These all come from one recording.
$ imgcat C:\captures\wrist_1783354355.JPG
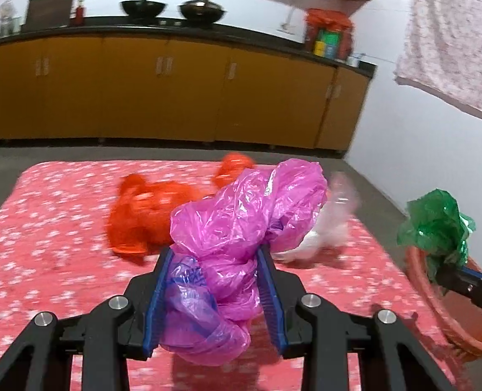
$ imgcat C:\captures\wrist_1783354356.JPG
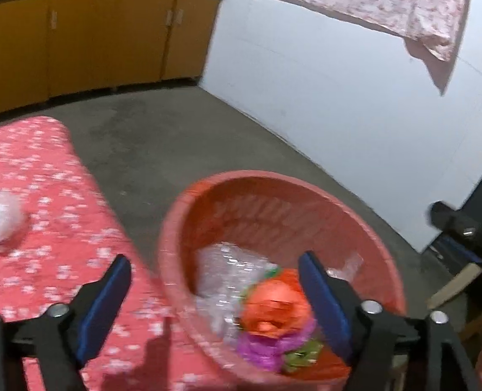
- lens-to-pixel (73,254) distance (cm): 17.4
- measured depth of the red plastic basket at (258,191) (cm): 34.6
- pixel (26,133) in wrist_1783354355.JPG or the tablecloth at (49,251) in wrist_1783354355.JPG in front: tablecloth at (49,251) in wrist_1783354355.JPG
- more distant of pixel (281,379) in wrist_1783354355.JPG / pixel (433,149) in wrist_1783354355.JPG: pixel (433,149) in wrist_1783354355.JPG
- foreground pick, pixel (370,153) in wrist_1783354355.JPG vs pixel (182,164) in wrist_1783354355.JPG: pixel (182,164) in wrist_1783354355.JPG
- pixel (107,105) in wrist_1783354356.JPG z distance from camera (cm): 131.8
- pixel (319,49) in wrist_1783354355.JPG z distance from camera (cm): 175.7
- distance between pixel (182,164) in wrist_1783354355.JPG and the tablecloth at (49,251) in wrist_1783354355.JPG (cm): 26.9
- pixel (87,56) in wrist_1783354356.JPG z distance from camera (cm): 112.7
